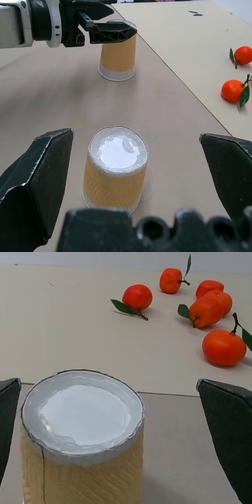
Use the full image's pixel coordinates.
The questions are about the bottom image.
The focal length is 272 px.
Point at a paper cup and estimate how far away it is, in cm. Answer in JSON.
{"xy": [81, 455], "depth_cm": 9.2}
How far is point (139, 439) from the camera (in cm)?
10.9
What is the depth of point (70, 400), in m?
0.11
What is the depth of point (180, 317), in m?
0.39
